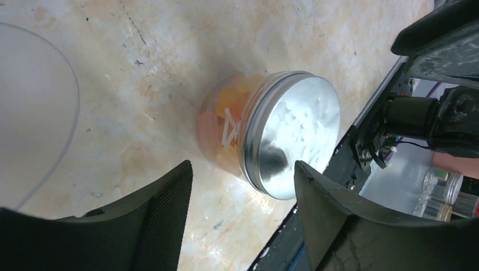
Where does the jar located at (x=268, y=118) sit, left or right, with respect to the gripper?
That's right.

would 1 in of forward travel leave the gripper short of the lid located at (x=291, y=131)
no

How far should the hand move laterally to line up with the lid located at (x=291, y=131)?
Approximately 1.1 in to the right.

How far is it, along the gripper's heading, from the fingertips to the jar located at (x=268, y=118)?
0.4 in along the approach axis.

